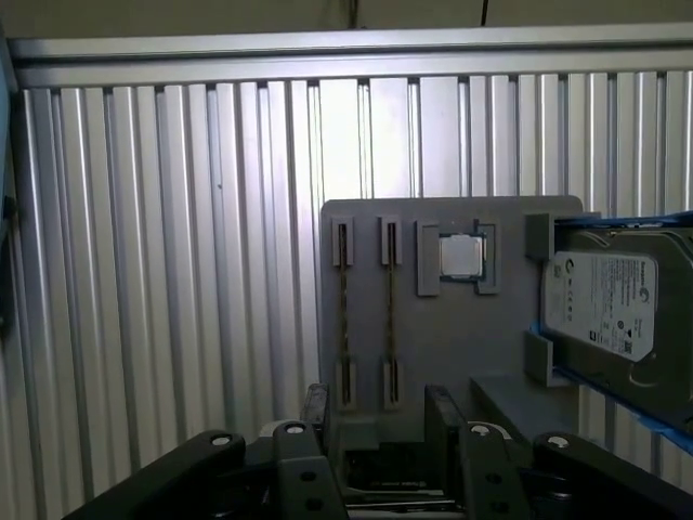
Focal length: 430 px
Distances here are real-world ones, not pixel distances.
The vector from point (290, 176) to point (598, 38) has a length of 10.5 inches.
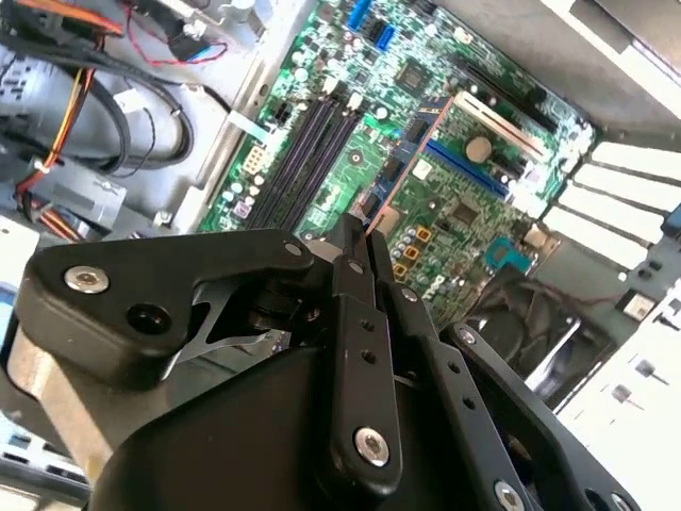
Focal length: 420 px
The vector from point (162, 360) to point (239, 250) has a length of 1.5 inches.
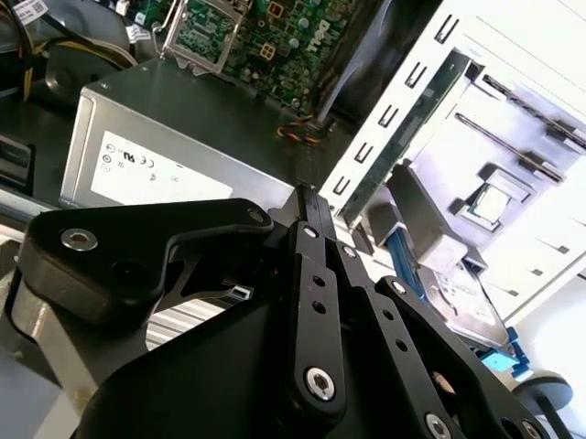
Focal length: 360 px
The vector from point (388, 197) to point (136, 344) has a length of 14.0 inches.
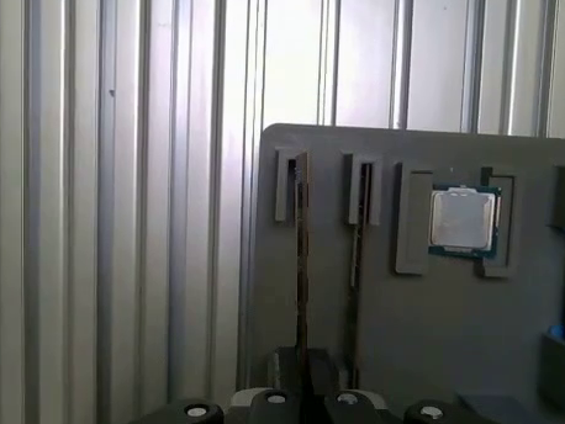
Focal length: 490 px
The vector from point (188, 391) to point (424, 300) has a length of 5.5 inches.
